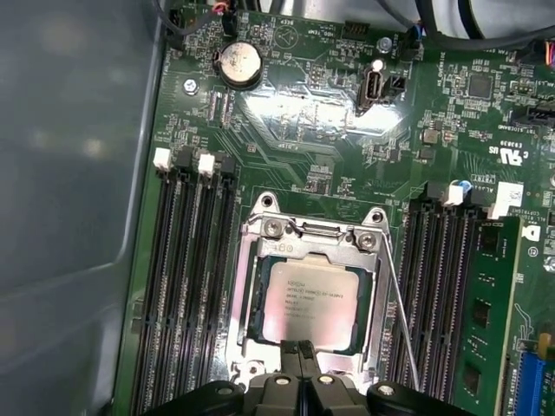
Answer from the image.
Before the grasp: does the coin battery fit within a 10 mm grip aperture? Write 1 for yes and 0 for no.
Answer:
0
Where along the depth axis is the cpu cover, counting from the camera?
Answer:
about 165 mm
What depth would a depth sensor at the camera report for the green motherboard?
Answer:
about 174 mm
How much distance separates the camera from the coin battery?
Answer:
about 168 mm
